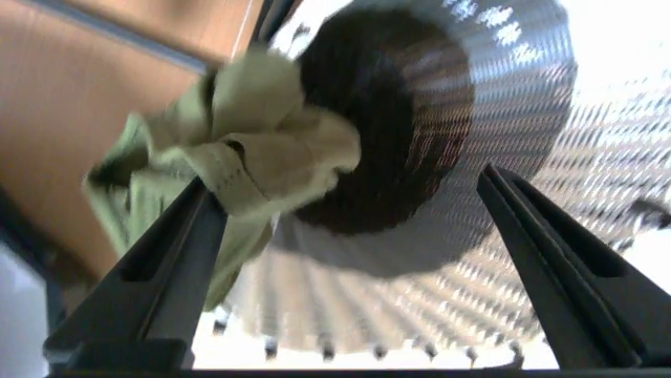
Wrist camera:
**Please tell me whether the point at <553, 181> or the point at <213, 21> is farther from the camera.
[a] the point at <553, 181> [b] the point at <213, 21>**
[b] the point at <213, 21>

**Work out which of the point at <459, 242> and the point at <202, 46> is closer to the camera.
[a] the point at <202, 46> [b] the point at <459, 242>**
[b] the point at <459, 242>

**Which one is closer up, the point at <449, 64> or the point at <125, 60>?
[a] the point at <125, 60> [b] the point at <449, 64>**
[a] the point at <125, 60>

